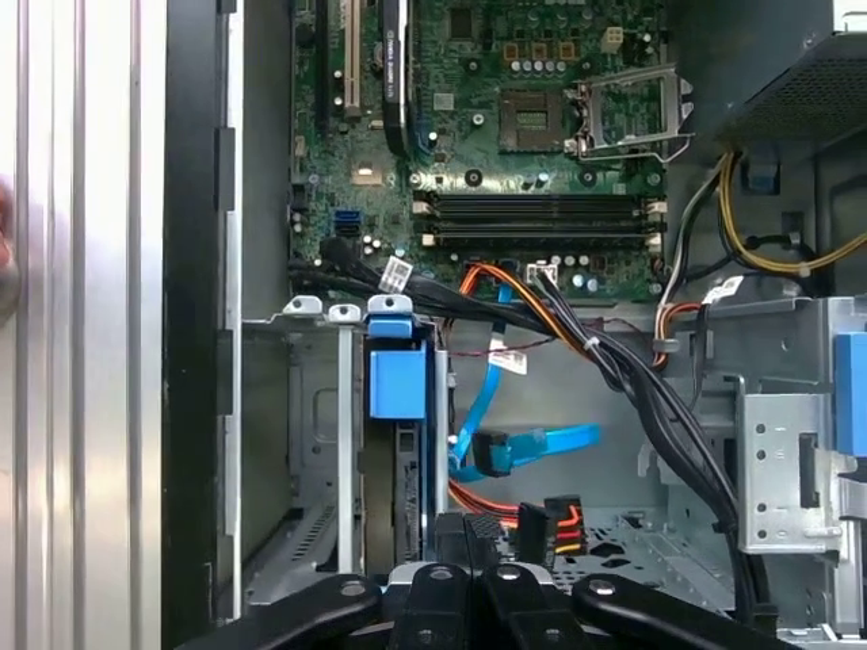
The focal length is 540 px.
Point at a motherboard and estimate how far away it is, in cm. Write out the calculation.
Pixel: (450, 125)
Endpoints: (292, 147), (647, 152)
Apparent size = sqrt((647 - 292)^2 + (152 - 147)^2) = 355 px
Physical size ≈ 22.9 cm
Distance = focal length * physical size / apparent size = 540 * 22.9 / 355 = 34.8 cm
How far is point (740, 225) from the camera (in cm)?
36.0
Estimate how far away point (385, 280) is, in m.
0.283
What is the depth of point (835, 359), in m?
0.204
